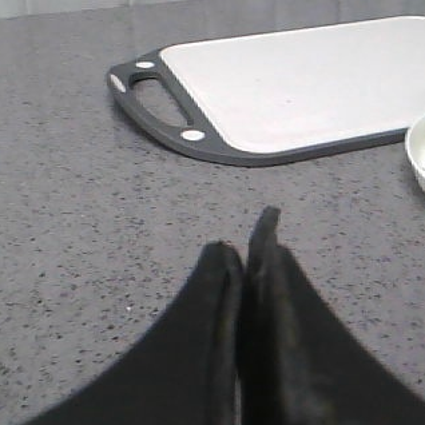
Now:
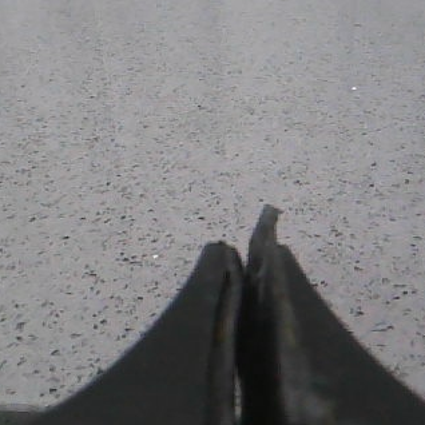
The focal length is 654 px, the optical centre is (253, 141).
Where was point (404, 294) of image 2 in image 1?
hidden
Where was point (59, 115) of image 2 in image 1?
out of view
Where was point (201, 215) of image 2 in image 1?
out of view
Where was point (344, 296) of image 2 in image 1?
out of view
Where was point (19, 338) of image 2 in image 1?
out of view
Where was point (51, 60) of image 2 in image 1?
out of view
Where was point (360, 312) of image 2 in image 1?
out of view
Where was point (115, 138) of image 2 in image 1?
out of view
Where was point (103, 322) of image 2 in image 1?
out of view
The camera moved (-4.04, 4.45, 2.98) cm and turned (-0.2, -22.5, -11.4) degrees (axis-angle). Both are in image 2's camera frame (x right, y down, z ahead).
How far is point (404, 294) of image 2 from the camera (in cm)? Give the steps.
In image 1: hidden, so can't triangulate
Depth by eye ≈ 22.6 cm
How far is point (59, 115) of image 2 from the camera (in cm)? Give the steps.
In image 1: out of view, so can't triangulate
Depth by eye ≈ 36.2 cm
